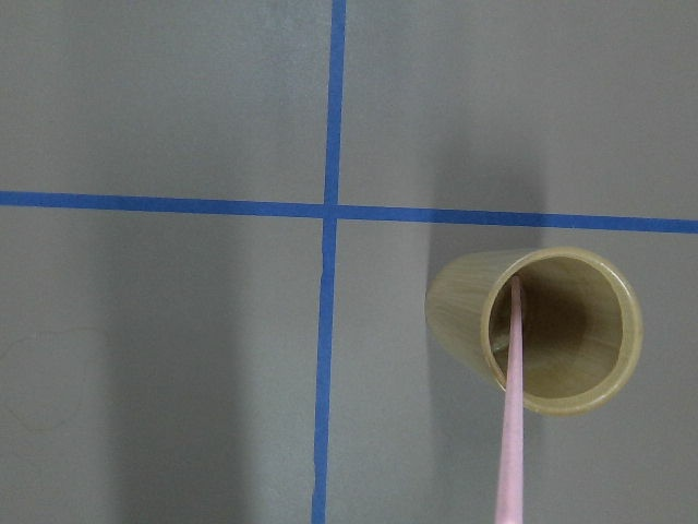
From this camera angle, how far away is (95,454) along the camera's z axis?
0.36 m

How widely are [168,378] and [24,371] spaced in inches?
3.91

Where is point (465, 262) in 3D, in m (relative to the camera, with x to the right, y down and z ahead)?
(0.076, 0.001, 0.332)

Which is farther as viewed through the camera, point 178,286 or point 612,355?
point 178,286

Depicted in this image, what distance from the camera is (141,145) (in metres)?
0.35

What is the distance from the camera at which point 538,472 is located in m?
0.38

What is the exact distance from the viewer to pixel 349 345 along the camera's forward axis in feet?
1.20

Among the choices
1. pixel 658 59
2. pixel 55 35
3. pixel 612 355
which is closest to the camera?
pixel 612 355

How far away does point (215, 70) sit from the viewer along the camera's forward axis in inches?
14.04

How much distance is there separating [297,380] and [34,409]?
18.5cm

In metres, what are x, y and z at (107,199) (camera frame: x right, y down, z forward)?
(-0.170, -0.043, 0.353)

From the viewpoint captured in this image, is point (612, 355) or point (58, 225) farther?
point (58, 225)

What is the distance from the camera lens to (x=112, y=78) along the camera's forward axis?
0.35m

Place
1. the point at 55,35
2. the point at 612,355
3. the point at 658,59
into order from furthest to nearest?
1. the point at 658,59
2. the point at 55,35
3. the point at 612,355

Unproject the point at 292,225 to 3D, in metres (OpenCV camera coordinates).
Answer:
(-0.041, -0.025, 0.363)

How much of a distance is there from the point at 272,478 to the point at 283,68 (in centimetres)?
29.5

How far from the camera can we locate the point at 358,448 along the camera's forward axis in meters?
0.37

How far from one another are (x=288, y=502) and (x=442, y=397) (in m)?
0.14

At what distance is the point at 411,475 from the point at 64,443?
0.25 metres

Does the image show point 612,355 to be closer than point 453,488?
Yes

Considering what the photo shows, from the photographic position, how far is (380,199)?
366mm

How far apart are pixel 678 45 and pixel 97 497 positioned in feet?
1.77

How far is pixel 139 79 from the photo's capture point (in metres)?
0.35
